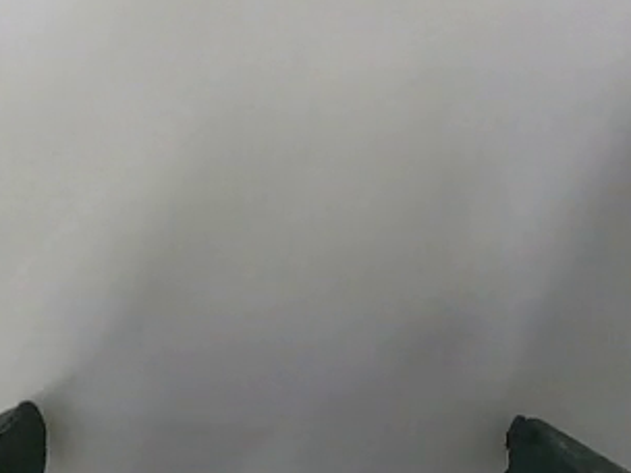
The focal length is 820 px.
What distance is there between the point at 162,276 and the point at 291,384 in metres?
0.03

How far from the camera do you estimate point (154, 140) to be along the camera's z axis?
15.6 cm

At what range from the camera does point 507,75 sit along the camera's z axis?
15.3cm

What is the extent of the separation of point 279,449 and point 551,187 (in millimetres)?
72

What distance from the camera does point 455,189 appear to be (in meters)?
0.15

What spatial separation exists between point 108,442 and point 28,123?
64mm

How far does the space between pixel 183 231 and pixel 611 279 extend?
8.2 centimetres

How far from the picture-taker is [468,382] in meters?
0.16

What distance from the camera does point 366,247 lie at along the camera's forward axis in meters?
0.15

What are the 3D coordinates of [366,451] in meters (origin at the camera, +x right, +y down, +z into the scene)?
(0.010, 0.043, 0.157)

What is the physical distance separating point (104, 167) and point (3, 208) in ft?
0.07

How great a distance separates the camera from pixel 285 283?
0.510 feet

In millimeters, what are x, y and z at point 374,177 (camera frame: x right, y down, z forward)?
(11, -11, 155)

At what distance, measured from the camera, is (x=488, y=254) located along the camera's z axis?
0.15 m

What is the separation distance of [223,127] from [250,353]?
0.04 meters

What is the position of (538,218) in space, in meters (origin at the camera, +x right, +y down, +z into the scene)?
(0.042, -0.003, 0.154)

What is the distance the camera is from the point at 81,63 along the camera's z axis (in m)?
0.16

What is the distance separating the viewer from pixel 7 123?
0.16m
